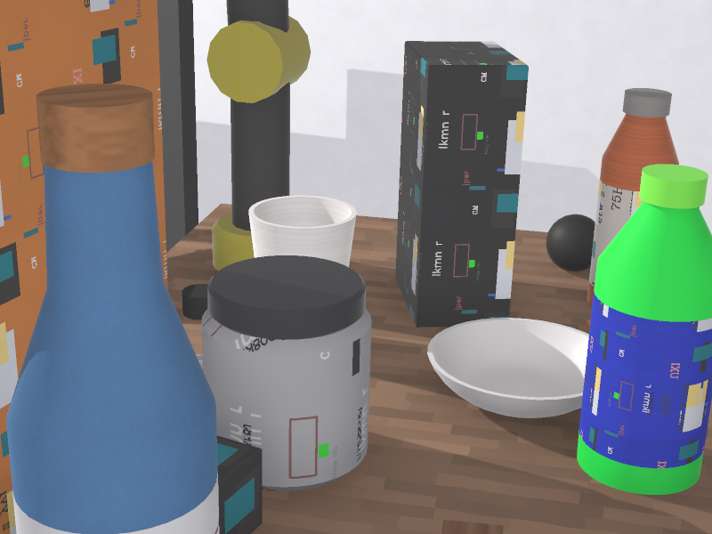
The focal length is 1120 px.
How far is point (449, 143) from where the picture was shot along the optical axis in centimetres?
69.2

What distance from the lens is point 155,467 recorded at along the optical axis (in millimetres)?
307

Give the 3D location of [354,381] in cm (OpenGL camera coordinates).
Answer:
(-0.1, -5.5, -53.7)

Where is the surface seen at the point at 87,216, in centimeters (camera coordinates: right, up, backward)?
(-7.0, 1.3, -29.2)

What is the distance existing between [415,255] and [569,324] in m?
0.113

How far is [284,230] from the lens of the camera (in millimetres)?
650

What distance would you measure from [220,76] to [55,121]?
1.584 feet

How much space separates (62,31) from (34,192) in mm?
68

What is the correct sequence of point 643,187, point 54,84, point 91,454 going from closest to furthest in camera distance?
1. point 91,454
2. point 54,84
3. point 643,187

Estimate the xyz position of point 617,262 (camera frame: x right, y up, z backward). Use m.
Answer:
(0.123, 0.002, -0.528)

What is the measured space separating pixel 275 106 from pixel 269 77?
0.093ft

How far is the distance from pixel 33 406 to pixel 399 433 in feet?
1.047

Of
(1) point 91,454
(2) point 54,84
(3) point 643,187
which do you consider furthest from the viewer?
(3) point 643,187

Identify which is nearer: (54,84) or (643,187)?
(54,84)

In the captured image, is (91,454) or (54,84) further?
(54,84)

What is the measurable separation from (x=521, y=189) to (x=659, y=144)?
86.36 inches

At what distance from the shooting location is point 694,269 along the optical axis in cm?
51.5

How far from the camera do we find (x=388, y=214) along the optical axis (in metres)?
2.956

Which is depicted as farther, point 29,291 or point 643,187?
point 643,187

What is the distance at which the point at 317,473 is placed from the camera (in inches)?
21.20

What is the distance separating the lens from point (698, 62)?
2.754 m

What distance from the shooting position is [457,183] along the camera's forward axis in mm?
702

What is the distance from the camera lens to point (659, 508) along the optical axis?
53.8cm
